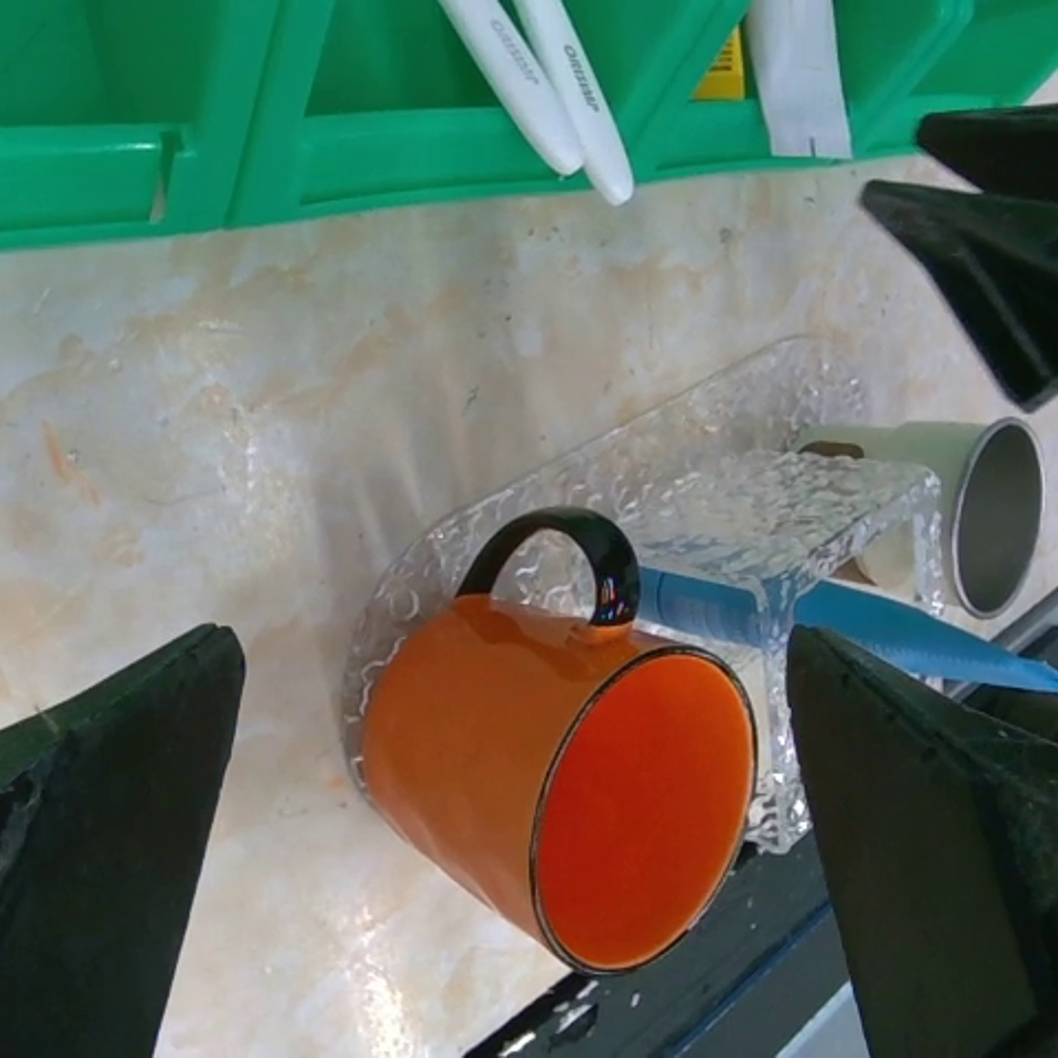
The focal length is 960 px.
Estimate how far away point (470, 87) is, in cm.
27.9
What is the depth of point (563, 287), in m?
0.323
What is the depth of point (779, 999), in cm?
46.3
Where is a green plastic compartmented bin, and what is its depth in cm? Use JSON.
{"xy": [76, 137], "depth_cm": 17.8}
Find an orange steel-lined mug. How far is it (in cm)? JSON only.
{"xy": [554, 726], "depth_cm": 22.8}
